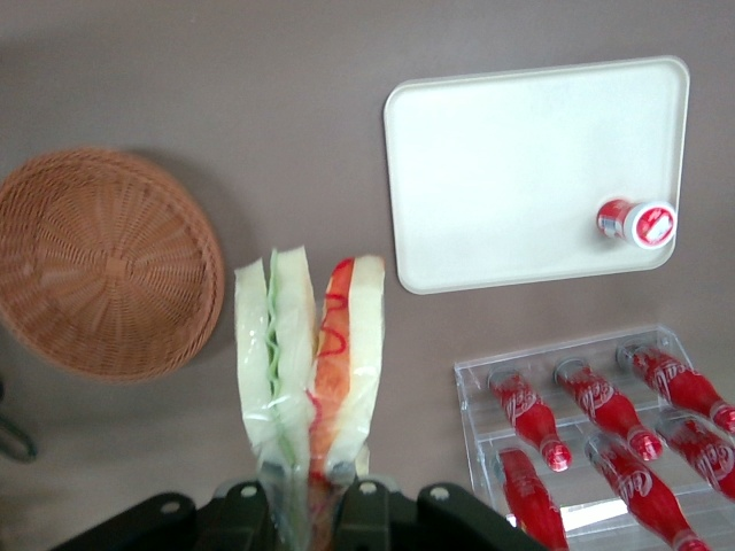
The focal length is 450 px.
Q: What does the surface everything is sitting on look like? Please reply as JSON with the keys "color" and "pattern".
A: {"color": "grey", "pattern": "plain"}
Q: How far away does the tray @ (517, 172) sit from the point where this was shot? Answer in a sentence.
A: It's roughly 574 mm from the lens.
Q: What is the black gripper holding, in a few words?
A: Sandwiches in clear plastic wrapping
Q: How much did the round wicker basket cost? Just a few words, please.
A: Can't tell from the photo.
